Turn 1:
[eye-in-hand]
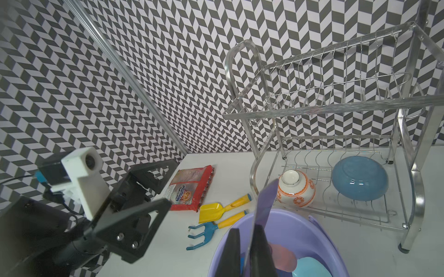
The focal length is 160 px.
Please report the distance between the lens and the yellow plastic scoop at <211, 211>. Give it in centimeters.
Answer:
54.9
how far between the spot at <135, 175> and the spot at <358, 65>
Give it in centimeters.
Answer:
55.8
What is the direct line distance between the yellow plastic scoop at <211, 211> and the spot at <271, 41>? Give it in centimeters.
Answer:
53.3
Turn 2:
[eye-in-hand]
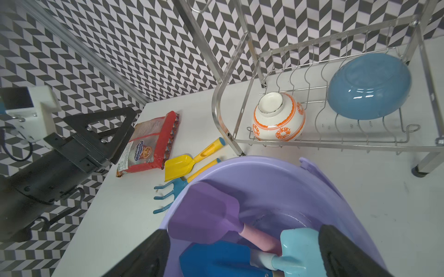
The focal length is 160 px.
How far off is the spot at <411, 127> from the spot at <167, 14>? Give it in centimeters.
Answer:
59.1
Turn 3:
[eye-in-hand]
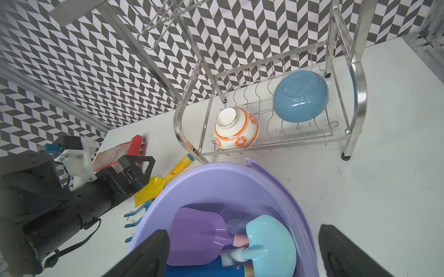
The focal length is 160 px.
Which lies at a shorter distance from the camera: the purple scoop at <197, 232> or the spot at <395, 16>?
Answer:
purple scoop at <197, 232>
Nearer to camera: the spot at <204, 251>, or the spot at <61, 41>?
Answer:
spot at <204, 251>
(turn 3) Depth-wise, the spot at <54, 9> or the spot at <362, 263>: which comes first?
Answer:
spot at <362, 263>
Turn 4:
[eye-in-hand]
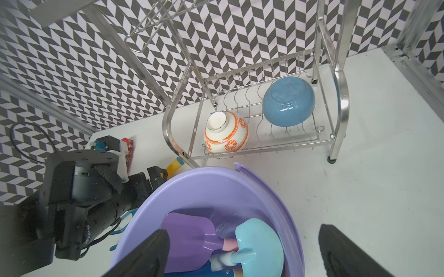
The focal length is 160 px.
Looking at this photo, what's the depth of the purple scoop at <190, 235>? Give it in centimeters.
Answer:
23.6
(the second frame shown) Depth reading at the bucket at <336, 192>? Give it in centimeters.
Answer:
12.6
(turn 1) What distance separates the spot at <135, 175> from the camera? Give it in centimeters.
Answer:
26.0
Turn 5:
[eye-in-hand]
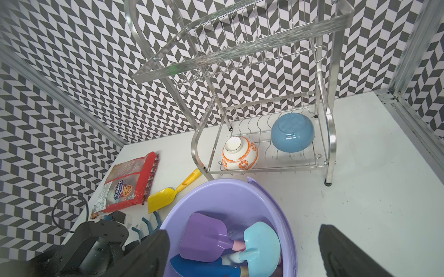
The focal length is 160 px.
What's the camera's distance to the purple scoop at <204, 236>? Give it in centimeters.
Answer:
29.2
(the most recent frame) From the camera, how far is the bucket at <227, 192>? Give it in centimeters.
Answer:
29.0
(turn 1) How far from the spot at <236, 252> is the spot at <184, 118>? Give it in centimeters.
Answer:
76.5
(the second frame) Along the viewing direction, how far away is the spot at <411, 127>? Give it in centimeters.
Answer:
26.7
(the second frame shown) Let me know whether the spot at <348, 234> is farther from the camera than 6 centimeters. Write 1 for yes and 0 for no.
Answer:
1
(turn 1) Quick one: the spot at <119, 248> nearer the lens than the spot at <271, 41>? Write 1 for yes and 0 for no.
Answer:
1
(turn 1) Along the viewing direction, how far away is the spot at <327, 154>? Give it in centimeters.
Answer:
55.1
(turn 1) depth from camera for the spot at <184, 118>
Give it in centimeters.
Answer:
77.3
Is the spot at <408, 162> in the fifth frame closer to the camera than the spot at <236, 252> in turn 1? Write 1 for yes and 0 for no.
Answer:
0
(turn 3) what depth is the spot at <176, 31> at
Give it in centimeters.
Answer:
41.4
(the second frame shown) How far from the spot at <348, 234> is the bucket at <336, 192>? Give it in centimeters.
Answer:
2.9
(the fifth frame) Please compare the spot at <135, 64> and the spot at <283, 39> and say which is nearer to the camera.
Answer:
spot at <283, 39>
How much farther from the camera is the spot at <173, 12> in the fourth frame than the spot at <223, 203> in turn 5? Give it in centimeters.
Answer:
5.9
